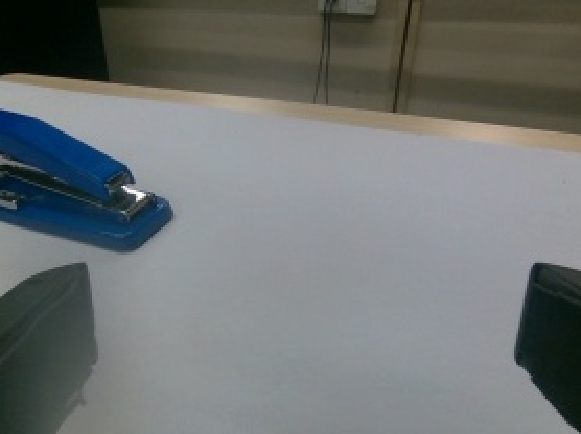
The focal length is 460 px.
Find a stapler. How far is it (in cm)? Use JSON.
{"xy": [59, 190], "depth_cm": 27.5}
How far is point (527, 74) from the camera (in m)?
1.290
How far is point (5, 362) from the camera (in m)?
0.063
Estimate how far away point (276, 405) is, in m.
0.176
